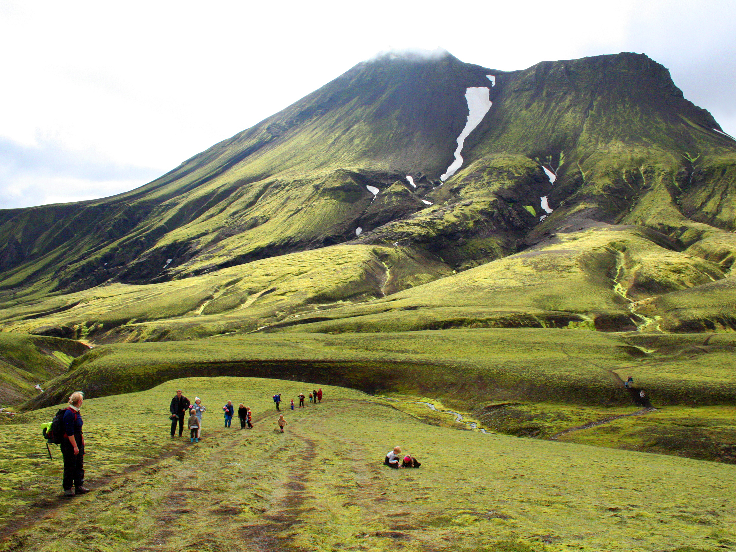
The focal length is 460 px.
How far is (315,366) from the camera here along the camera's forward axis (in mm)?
76669

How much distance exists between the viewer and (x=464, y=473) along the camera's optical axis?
25390mm

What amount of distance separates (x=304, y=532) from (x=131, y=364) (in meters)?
70.3

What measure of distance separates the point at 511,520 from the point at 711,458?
32.9m

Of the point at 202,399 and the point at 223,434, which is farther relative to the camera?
the point at 202,399

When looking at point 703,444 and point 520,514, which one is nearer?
point 520,514

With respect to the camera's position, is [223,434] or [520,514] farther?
[223,434]

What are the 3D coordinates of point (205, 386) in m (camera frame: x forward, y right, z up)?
(63.35, -22.48, -15.40)

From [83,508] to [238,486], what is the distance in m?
5.90

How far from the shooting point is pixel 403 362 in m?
77.2

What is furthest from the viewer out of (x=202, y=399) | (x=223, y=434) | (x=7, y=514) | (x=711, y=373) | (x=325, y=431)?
(x=711, y=373)

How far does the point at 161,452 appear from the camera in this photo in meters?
23.3

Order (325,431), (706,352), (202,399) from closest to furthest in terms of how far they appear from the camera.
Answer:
1. (325,431)
2. (202,399)
3. (706,352)

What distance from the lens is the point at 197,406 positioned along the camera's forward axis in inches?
1099

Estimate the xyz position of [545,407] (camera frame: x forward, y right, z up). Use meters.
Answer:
(56.55, 21.91, -16.30)

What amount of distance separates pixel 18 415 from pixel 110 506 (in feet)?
151

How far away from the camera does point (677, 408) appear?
54687 millimetres

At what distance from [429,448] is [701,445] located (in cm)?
2625

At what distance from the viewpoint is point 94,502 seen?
15.5 metres

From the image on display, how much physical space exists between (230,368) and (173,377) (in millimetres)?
8674

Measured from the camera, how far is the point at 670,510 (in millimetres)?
20237

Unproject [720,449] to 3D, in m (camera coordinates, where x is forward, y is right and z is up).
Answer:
(39.51, 30.40, -15.03)

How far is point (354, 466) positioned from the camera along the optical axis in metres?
25.4
